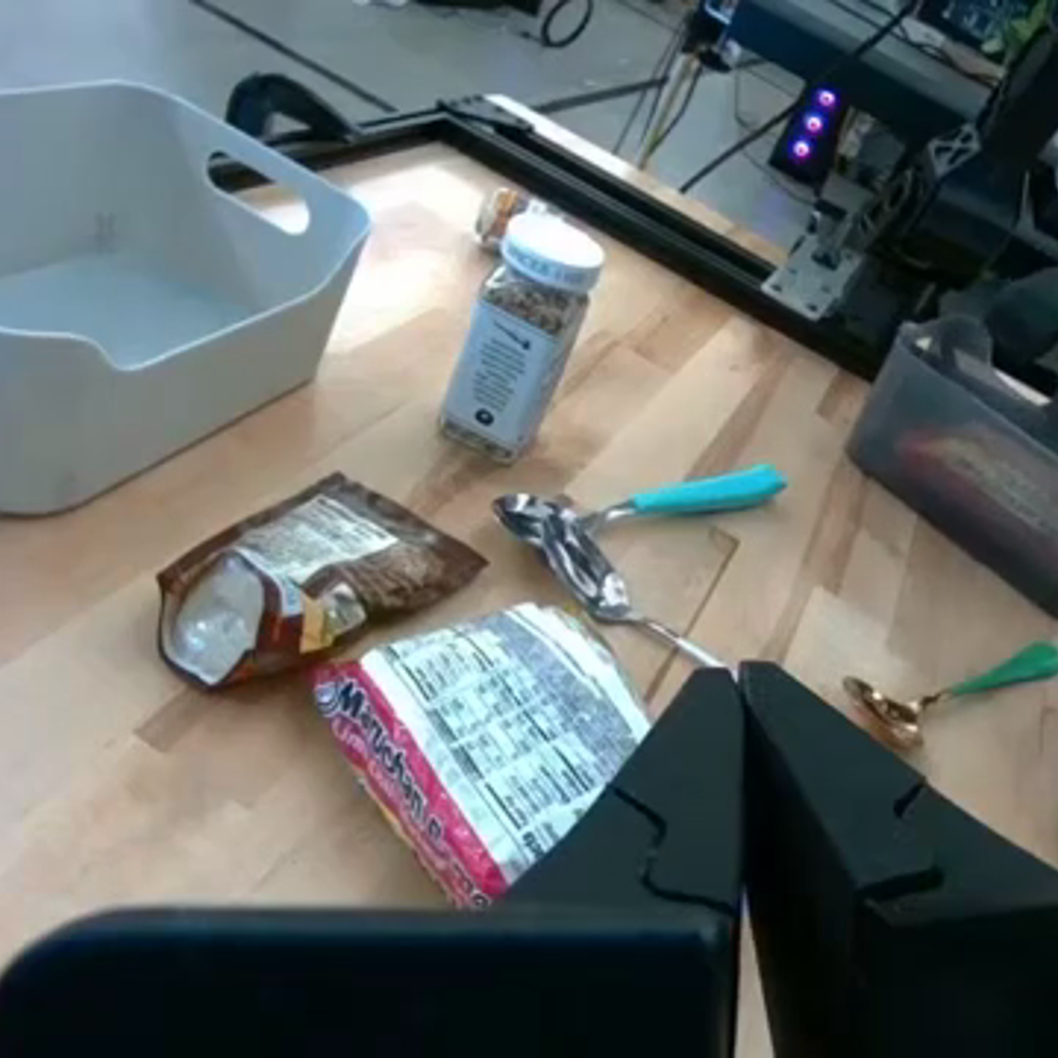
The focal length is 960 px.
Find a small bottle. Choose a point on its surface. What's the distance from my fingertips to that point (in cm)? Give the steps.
Where the fingertips would meet: at (731, 704), depth ≈ 11.0 cm
Small bottle: at (533, 295), depth ≈ 40.9 cm
Forward = object depth - fingertip depth = 40.9 - 11.0 = 29.9 cm
Right of the fingertips ≈ -5.7 cm
Down from the fingertips ≈ -12.3 cm
Total distance = √(forward² + right² + down²) = √(29.9² + (-5.7)² + (-12.3)²) = 32.8 cm
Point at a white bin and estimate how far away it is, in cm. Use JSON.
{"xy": [30, 307], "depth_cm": 40.9}
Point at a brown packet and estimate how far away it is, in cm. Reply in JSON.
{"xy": [330, 562], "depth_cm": 35.0}
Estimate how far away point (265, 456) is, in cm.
39.9
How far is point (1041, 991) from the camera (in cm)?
3.9
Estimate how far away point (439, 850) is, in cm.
26.0
